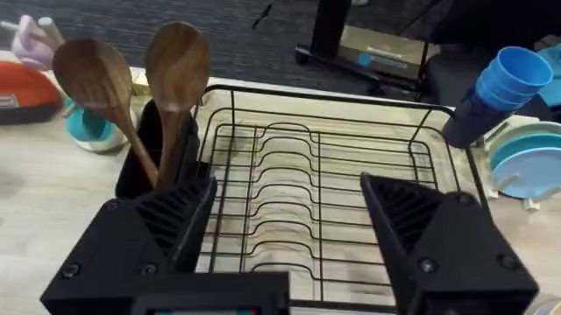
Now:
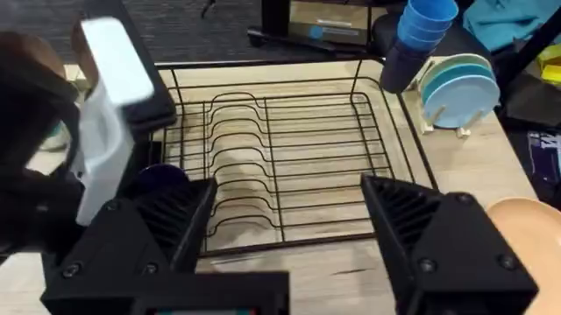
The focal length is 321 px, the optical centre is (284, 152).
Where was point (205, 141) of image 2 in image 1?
[252, 169]
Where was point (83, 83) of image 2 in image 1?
[143, 88]
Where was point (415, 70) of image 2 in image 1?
[487, 128]
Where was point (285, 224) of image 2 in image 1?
[325, 278]
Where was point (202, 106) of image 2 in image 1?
[253, 130]
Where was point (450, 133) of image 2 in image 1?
[515, 203]
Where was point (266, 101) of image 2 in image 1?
[320, 136]
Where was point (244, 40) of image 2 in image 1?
[291, 56]
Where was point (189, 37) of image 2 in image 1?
[238, 45]
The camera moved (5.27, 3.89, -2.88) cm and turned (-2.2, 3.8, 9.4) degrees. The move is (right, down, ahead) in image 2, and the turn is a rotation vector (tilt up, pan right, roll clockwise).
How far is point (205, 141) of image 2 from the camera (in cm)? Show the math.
Same point in image 1: (252, 169)
Lens distortion: small
Without the rotation = (252, 169) rotated by (2.2, -3.8, -9.4) degrees = (233, 164)
Disparity in x = 233 − 205 = 28 px
Pixels from centre = 233 − 284 = -51 px
Depth = (focal length × move right − pixels from centre × move ahead) / disparity = (321 × 5.27 − (-51) × (-2.88)) / 28 = (1691.67 − 146.88) / 28 = 1544.79 / 28 = 55.2 cm
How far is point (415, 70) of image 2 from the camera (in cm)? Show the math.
Same point in image 1: (487, 128)
Lens distortion: small
Without the rotation = (487, 128) rotated by (2.2, -3.8, -9.4) degrees = (452, 87)
Disparity in x = 452 − 415 = 37 px
Pixels from centre = 452 − 284 = 168 px
Depth = (focal length × move right − pixels from centre × move ahead) / disparity = (321 × 5.27 − 168 × (-2.88)) / 37 = (1691.67 − (-483.84)) / 37 = 2175.51 / 37 = 58.8 cm
